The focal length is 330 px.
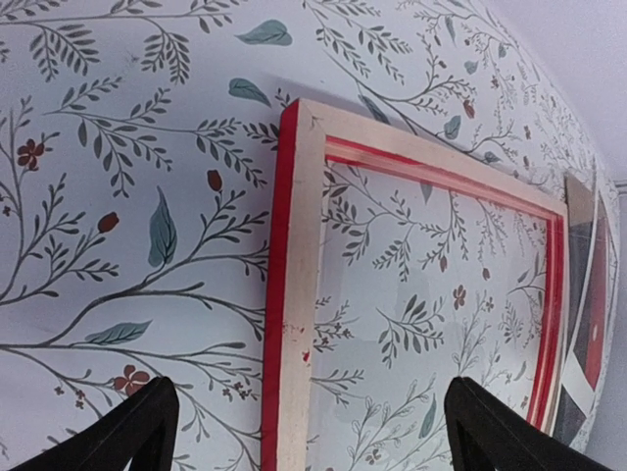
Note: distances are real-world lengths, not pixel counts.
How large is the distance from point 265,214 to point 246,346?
62 mm

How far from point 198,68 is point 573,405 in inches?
25.50

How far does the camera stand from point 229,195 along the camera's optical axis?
14.6 centimetres

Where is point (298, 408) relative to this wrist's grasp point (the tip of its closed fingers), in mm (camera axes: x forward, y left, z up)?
(42, 6, -28)

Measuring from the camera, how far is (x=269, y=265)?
151 millimetres

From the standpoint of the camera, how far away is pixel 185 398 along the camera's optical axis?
0.427ft

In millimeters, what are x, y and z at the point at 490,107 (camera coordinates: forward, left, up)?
(259, -163, 112)

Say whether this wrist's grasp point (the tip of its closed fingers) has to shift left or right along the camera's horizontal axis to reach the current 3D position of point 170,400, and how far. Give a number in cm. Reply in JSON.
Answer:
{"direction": "left", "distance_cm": 4.5}

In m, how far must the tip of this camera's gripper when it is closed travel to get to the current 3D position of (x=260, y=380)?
0.062

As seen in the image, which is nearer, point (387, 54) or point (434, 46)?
point (387, 54)

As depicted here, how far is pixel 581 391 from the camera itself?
1.296ft

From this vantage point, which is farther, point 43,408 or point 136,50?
point 136,50

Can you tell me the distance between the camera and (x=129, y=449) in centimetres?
6.3

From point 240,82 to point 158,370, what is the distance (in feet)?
0.454

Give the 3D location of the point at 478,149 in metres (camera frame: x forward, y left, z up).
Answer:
(0.242, -0.136, 0.066)

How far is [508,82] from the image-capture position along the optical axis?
0.287m

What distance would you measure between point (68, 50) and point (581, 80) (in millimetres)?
605

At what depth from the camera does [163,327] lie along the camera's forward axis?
129 millimetres

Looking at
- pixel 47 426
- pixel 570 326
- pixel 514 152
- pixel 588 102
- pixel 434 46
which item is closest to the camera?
pixel 47 426

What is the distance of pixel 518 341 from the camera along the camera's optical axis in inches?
10.49

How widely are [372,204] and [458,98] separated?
0.438 ft

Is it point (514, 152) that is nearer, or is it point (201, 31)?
point (201, 31)

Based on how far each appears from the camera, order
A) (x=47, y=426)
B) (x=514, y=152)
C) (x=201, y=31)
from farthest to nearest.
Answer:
(x=514, y=152), (x=201, y=31), (x=47, y=426)

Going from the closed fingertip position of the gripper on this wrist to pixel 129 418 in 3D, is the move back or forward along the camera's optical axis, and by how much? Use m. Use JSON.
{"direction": "back", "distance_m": 0.028}

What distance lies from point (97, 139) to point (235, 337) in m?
0.106

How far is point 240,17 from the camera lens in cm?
15.1

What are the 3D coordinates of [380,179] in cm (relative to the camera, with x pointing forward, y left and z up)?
(18.8, -4.0, 3.0)
